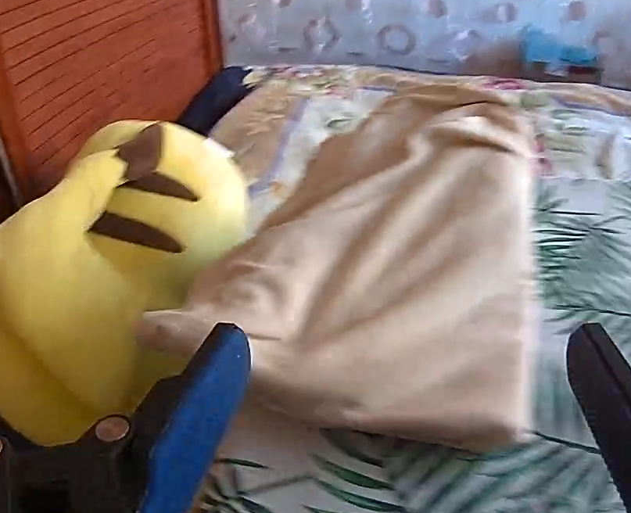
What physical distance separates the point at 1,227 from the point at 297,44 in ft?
5.899

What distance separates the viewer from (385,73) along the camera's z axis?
126.5 centimetres

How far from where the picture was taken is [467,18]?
5.615 feet

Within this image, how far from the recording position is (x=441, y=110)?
0.333 metres

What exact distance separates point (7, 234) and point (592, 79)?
6.199 ft

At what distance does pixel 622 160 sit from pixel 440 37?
1.145m

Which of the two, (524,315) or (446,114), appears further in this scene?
(446,114)

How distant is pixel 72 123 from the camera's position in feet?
2.118

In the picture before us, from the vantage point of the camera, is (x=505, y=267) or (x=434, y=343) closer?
(x=434, y=343)

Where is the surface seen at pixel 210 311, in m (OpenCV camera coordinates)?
(-0.051, 0.027, 0.229)

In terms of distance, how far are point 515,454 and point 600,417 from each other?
0.117m

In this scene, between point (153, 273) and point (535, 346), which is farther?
point (153, 273)

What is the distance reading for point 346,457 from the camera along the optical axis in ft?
0.665

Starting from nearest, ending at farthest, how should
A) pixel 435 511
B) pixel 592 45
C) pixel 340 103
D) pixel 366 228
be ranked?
pixel 435 511, pixel 366 228, pixel 340 103, pixel 592 45

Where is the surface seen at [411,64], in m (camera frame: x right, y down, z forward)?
(0.385, -0.800, 1.879)

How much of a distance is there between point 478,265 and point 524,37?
73.79 inches

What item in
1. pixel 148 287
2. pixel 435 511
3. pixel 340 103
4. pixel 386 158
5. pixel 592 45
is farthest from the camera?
pixel 592 45

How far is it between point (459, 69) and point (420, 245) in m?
1.853

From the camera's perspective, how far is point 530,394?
0.694ft

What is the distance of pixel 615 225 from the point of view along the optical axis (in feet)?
1.006

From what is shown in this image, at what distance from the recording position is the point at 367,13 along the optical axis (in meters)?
1.784

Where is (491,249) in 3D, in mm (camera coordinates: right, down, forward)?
(94, -3, 248)

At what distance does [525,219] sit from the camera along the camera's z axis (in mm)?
264
